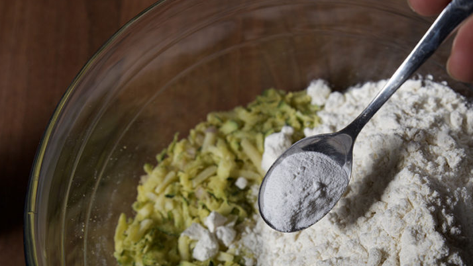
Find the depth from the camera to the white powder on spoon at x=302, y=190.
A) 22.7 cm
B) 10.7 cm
A
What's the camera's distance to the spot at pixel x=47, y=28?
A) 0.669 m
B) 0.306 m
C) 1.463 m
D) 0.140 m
B
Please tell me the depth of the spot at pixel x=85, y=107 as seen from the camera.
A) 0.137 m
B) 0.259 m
B
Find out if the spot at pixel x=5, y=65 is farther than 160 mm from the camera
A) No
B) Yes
B
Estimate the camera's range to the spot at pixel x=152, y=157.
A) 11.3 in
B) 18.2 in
A
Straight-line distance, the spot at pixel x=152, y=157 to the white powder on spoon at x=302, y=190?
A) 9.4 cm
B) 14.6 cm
A
